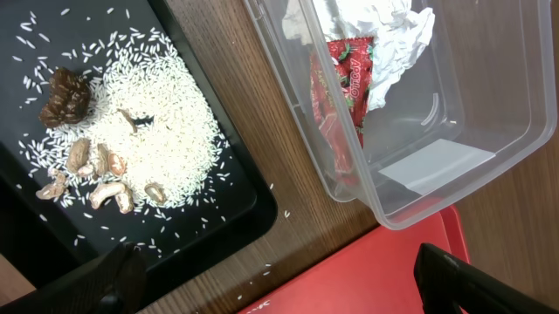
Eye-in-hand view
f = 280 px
- Say how far the tool tip is from the red tray at (360, 282). A rough figure will do. Write numbers in words.
- twenty-nine centimetres
- Tell me how to nudge the arm so it's aiming right at the red wrapper at (350, 51). A rough figure will do. Write numbers in words.
- right by six centimetres and up by five centimetres
- how much do we shift the wrist sideways to center the fingers on the black tray at (245, 201)
A rough figure will do. Write numbers in words.
- left by three centimetres
- What is the remaining forward travel for the fingers to reach the red wrapper at (350, 51)? A rough figure will do. Write numbers in words.
- twenty centimetres
- fingertips to the black tray at (245, 201), forward component along the gripper's axis only? A rough figure will do. Write numbers in words.
- sixteen centimetres
